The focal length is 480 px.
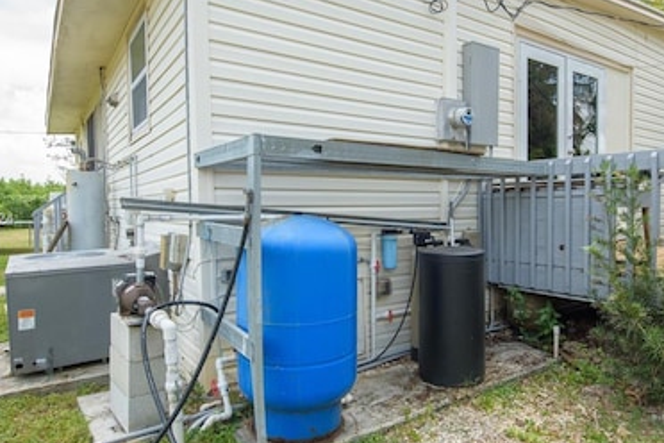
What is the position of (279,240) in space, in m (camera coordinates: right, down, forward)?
(-0.29, 0.10, 2.71)

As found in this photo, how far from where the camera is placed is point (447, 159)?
3.42 metres

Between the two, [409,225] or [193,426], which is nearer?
[193,426]

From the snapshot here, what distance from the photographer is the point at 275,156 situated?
261 cm

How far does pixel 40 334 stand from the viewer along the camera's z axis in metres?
3.88

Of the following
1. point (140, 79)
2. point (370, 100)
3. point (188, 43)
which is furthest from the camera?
point (140, 79)

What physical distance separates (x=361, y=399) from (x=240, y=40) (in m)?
2.78

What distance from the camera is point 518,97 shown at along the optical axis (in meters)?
5.33

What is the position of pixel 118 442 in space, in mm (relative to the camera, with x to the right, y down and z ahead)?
(-1252, 1303, 2897)

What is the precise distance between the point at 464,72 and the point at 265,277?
319 cm

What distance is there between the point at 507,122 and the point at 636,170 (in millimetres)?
2255

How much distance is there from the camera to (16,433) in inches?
124

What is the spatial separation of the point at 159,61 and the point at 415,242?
2.85m

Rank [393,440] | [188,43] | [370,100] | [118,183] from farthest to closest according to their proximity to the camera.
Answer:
[118,183]
[370,100]
[188,43]
[393,440]

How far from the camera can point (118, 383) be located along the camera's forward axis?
311cm

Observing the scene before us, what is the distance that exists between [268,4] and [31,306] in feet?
9.76

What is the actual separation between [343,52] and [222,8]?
1.04 metres

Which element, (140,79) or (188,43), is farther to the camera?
(140,79)

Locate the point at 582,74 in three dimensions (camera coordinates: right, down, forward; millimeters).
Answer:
(3280, -1922, 6035)

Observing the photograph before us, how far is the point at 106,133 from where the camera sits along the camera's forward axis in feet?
26.4

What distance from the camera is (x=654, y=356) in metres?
2.93

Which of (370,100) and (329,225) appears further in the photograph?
(370,100)

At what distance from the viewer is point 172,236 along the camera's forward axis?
3460mm
